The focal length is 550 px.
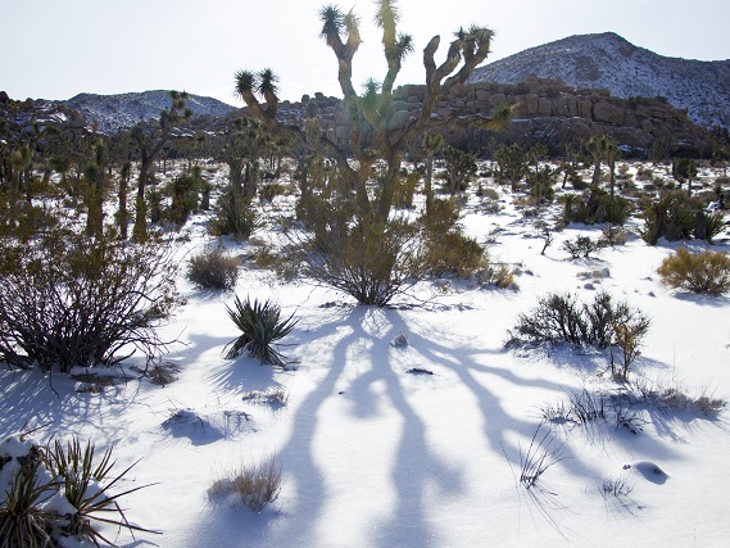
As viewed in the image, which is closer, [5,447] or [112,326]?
[5,447]

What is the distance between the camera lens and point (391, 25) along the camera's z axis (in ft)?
44.2

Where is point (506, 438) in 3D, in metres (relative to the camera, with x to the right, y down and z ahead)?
(1.18, 1.38, 4.57)

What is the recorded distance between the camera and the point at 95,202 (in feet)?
21.0

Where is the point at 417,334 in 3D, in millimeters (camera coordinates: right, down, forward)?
(782, 904, 8153)

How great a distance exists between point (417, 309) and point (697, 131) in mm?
67604

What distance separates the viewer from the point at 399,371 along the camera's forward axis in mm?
6447

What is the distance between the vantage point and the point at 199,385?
226 inches

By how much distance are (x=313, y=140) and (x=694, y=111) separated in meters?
85.1

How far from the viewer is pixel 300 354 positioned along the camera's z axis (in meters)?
7.04

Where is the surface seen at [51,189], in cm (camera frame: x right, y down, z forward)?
(-464, -125, 807)

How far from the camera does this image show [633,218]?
75.3ft

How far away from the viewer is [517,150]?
3499 cm

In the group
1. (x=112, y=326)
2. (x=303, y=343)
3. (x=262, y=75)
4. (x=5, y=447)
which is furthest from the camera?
(x=262, y=75)

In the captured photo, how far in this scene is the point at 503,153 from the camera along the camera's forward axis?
37186 millimetres

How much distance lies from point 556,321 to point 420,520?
4900mm

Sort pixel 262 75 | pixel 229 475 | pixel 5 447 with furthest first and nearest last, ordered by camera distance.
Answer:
pixel 262 75
pixel 229 475
pixel 5 447

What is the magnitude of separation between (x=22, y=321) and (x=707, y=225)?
18.0 m

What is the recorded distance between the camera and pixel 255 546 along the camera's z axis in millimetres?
3071

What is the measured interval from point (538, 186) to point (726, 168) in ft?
74.8

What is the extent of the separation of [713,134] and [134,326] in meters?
49.7

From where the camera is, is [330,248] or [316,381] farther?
[330,248]

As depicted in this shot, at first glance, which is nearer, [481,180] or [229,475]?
[229,475]
